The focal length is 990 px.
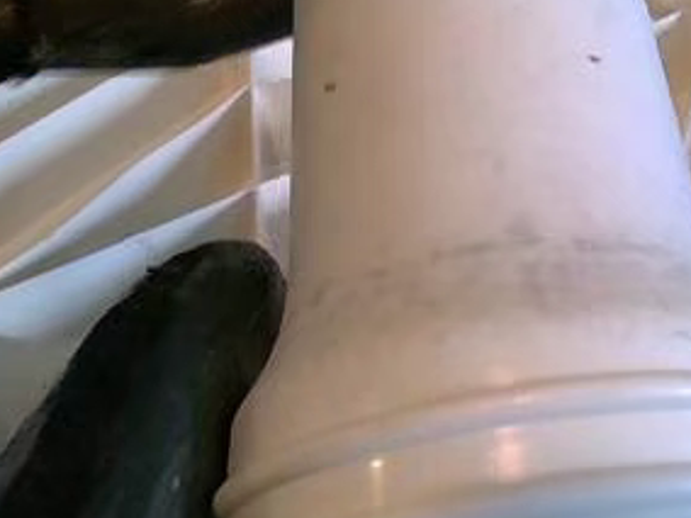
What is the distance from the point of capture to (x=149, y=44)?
137mm

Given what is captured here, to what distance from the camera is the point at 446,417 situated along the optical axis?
0.194 ft

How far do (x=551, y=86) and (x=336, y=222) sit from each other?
0.78 inches

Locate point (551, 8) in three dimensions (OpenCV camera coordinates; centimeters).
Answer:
(1.7, -2.1, 7.9)

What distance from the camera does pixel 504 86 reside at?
75 millimetres

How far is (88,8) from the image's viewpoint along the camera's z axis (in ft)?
0.444

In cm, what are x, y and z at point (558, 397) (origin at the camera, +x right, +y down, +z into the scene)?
(1.3, 0.8, 5.8)

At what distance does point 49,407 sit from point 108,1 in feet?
0.269

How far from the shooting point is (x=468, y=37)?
0.255 ft

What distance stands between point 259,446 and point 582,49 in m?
0.040

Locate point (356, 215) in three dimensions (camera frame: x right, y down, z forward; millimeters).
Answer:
(1, -3, 74)

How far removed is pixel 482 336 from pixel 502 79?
23 millimetres

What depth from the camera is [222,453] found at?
0.237ft

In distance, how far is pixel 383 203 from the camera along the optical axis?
7.3 centimetres

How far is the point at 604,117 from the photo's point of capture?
0.246 ft

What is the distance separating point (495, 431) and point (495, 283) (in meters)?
0.011

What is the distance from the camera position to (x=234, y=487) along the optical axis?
0.067 meters
